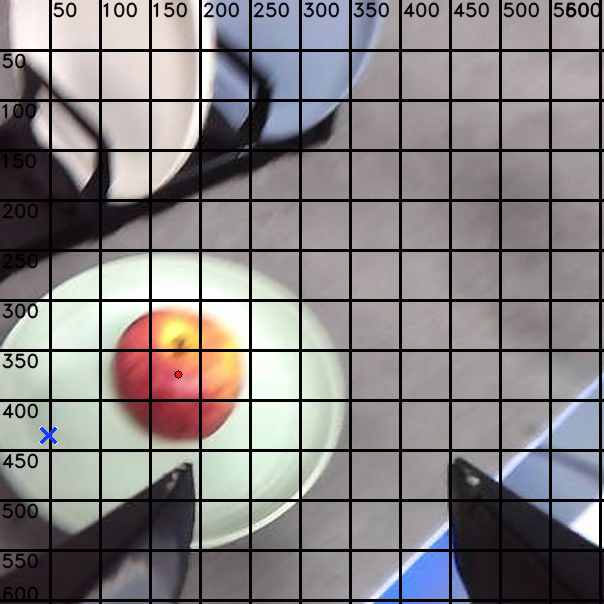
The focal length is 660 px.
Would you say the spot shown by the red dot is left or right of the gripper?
left
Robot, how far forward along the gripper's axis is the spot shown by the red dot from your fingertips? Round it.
0.21 meters
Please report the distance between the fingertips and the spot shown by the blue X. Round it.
0.29 meters
